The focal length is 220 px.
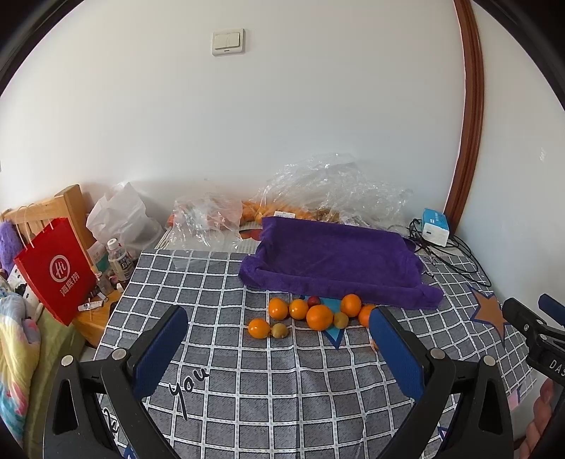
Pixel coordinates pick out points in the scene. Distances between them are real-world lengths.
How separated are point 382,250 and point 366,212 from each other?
0.447 ft

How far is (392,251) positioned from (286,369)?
0.386 metres

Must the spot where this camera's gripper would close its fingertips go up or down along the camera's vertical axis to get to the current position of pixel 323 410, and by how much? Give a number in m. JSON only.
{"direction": "down", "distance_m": 0.177}

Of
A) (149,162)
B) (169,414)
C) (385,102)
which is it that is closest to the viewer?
(169,414)

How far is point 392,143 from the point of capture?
0.545 meters

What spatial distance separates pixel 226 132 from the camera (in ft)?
1.776

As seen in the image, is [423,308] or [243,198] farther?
[243,198]

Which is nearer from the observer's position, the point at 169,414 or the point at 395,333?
the point at 395,333

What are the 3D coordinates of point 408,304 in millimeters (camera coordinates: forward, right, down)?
(350, 245, 113)

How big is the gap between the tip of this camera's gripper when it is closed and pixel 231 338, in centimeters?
21.6

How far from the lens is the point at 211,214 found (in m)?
0.501

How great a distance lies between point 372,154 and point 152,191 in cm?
71.3

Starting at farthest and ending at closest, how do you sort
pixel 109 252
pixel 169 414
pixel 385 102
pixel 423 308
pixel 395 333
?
pixel 385 102 > pixel 109 252 > pixel 423 308 > pixel 169 414 > pixel 395 333

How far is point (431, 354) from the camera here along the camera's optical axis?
6.1 centimetres

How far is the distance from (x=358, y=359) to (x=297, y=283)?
0.549 feet

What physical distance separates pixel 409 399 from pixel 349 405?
9.6 cm

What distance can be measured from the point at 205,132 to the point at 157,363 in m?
0.621

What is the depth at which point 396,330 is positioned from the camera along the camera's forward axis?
8.1 cm

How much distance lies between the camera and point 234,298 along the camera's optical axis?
36.7 centimetres

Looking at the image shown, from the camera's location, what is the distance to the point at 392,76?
427 mm

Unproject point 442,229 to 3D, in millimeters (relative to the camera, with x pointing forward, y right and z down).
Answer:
(508, 481, -47)

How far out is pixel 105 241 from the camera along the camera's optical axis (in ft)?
1.643

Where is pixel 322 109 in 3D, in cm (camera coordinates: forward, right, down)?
(50.6, 11.8, -37.3)

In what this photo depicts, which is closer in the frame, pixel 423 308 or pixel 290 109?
pixel 423 308

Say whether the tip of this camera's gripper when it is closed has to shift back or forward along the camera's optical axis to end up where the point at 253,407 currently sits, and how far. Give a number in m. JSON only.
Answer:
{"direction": "forward", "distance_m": 0.089}

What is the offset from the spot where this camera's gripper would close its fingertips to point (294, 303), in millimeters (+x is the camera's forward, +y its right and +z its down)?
(210, 25, 59)

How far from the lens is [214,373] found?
25.2 cm
